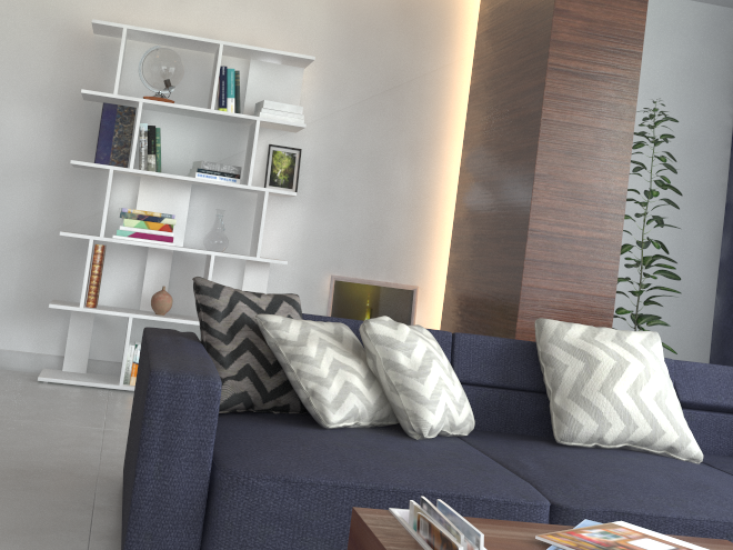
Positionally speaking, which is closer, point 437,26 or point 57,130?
point 57,130

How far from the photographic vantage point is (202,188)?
5.23 meters

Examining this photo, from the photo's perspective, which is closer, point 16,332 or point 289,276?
point 16,332

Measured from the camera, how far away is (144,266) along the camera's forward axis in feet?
17.0

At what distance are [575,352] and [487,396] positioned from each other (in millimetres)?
325

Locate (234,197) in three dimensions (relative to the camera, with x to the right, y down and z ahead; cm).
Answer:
(-71, -42, 527)

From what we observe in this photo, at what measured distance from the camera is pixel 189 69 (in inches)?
204

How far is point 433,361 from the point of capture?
3033 millimetres

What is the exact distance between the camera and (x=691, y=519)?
255 cm

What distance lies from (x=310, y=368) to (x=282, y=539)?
25.8 inches

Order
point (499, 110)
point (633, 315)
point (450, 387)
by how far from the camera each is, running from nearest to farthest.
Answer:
point (450, 387), point (499, 110), point (633, 315)

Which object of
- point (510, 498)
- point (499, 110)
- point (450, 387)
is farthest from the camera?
point (499, 110)

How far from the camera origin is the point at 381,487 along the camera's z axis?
2.35 m

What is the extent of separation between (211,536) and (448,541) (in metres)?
0.81

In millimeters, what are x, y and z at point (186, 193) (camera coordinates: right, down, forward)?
(-963, -431, 5175)

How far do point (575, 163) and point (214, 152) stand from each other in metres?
1.93

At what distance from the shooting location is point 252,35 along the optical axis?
5248mm

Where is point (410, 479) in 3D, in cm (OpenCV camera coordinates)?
(10, 49, 243)

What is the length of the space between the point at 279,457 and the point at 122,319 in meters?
2.95

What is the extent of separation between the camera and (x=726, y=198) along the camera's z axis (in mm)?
5822

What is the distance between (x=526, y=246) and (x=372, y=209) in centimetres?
125

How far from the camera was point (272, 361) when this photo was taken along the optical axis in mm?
2998
